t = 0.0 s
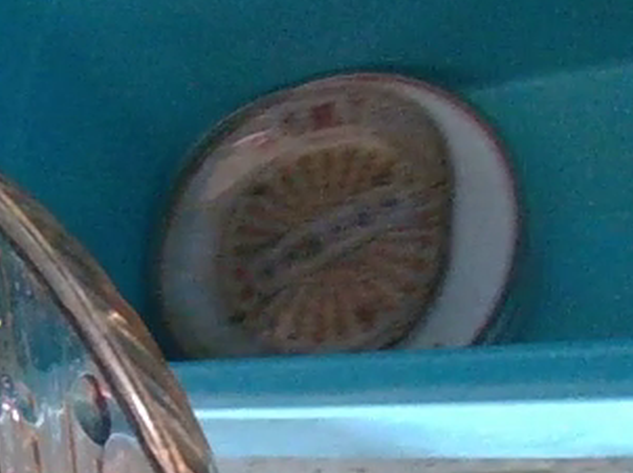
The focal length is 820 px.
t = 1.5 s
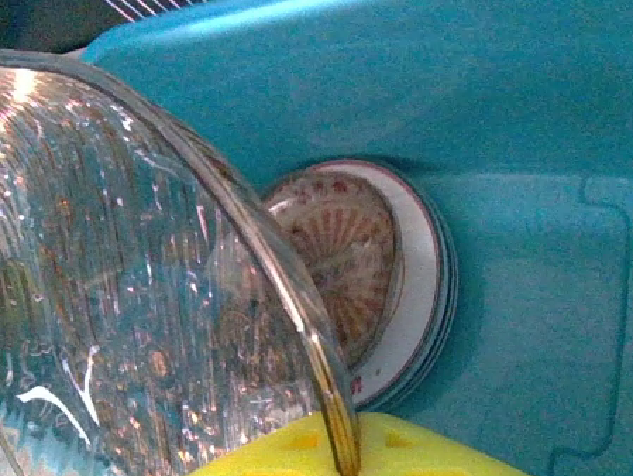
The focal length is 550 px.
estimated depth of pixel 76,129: 12.1 cm
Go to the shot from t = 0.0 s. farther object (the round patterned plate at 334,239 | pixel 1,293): The round patterned plate at 334,239
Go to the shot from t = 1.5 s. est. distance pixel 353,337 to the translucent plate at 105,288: 20.7 cm
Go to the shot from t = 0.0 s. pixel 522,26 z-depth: 38.3 cm
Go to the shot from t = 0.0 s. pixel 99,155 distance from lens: 37.9 cm
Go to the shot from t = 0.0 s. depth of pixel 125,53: 38.2 cm
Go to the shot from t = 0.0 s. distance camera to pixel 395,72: 41.2 cm
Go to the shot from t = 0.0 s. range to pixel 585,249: 36.7 cm
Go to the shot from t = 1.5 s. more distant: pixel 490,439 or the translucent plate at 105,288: Pixel 490,439
